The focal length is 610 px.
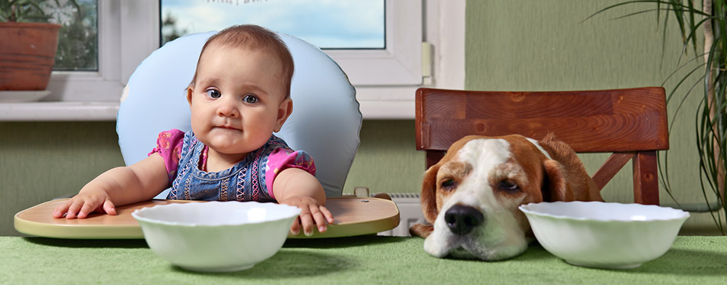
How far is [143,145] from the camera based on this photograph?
128cm

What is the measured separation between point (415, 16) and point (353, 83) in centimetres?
28

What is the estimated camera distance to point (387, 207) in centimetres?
86

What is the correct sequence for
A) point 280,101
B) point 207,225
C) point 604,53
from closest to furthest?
point 207,225 → point 280,101 → point 604,53

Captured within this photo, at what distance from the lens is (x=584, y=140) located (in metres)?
1.18

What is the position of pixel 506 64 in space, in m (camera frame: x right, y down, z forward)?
(0.40, -0.22, 1.73)

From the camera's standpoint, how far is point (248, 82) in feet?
3.25

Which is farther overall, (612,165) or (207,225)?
(612,165)

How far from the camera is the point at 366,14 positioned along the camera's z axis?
1.95 m

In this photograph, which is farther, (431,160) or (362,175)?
(362,175)

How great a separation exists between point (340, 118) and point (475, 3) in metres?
0.68

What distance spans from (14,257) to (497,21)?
4.60 ft

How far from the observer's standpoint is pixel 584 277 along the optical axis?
544 millimetres

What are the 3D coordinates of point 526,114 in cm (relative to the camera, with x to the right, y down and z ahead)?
(32, -5, 120)

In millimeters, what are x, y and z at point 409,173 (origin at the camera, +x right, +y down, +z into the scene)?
(137, 93, 1812)

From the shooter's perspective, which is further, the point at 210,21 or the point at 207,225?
the point at 210,21

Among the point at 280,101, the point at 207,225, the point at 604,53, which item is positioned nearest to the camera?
the point at 207,225

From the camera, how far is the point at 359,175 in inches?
71.3

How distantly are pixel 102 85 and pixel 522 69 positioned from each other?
129cm

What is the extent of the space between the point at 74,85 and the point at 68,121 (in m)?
0.20

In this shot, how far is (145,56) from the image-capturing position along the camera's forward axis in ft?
6.25

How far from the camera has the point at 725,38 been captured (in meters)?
1.31

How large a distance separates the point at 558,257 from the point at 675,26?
4.44 ft
